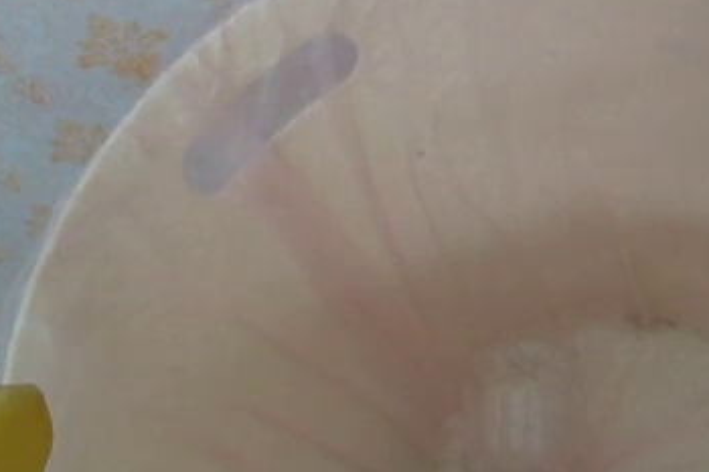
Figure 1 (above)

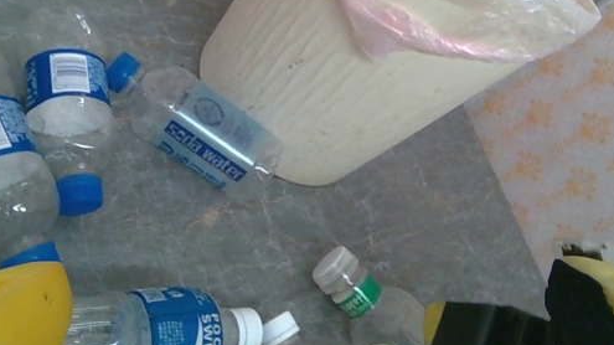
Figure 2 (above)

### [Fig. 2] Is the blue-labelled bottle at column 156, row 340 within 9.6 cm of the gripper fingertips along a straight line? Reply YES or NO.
NO

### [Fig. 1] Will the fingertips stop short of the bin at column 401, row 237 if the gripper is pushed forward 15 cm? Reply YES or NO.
YES

